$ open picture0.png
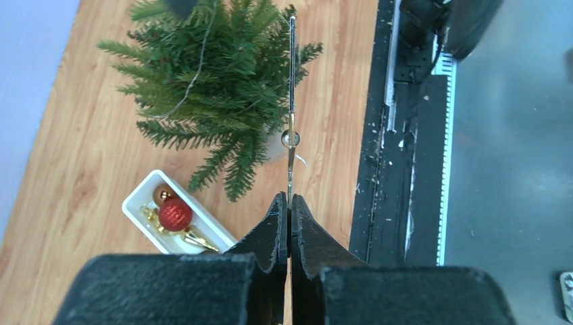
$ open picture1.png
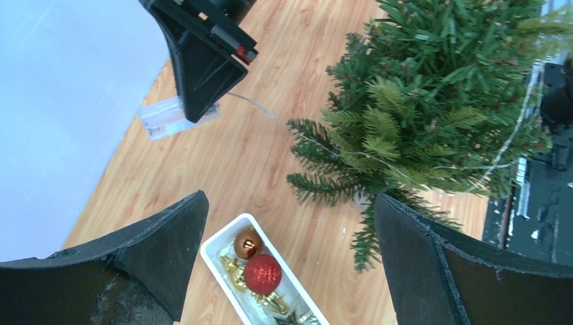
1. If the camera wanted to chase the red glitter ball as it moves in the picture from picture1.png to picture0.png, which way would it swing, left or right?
left
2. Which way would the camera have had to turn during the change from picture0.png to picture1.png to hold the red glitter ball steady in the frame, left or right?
right
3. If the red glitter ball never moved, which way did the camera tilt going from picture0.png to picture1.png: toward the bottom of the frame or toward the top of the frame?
toward the top of the frame
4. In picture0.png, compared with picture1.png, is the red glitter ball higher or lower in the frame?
higher
